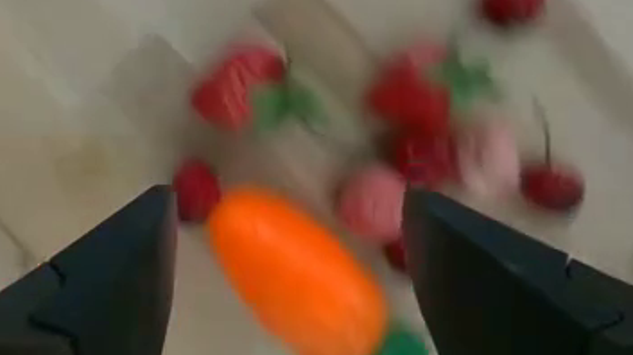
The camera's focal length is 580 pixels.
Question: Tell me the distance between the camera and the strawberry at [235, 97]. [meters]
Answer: 0.190 m.

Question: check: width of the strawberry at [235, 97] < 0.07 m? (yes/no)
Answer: Yes.

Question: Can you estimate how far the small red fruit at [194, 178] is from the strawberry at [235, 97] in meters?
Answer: 0.033 m.

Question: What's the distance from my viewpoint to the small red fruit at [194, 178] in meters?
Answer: 0.201 m.

